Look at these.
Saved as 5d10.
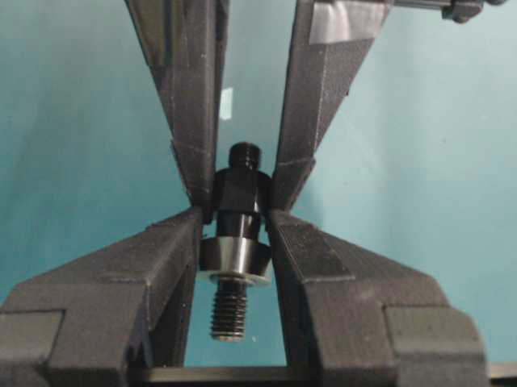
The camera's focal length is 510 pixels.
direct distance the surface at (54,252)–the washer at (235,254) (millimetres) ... 104
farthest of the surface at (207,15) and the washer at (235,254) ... washer at (235,254)
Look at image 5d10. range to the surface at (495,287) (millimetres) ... 227
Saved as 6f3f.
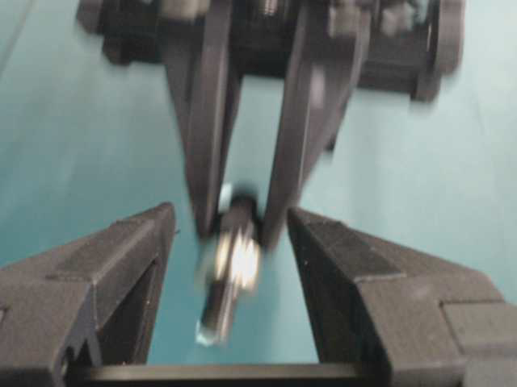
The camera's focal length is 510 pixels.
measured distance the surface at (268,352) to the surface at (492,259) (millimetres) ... 151
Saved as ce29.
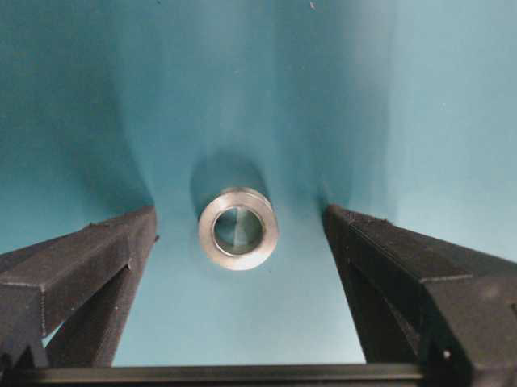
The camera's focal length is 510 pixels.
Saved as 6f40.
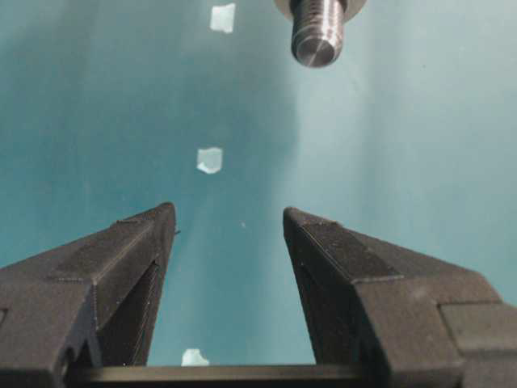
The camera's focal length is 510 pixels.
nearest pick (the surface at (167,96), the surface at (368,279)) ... surface at (368,279)
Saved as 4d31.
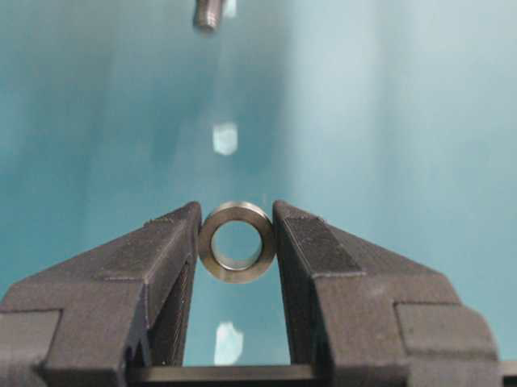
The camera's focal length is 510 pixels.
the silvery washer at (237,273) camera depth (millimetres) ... 155
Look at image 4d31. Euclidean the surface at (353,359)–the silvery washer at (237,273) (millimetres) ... 91
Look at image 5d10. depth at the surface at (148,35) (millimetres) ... 97
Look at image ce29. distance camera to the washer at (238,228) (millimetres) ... 160
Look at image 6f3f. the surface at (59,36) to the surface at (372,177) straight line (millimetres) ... 228
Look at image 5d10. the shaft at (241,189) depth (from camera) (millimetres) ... 153
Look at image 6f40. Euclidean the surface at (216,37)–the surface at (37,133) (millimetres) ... 103
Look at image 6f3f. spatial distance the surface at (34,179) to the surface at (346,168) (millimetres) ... 185
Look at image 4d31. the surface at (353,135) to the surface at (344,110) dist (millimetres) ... 14
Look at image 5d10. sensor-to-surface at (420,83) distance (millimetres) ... 274
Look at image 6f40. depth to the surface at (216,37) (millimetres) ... 271
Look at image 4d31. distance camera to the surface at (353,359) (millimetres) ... 65
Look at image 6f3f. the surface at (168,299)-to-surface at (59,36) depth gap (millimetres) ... 87
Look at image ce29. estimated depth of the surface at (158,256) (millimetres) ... 163
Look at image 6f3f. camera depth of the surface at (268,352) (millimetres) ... 252
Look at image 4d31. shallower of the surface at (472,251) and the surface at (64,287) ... surface at (64,287)
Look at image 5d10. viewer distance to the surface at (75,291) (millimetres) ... 78
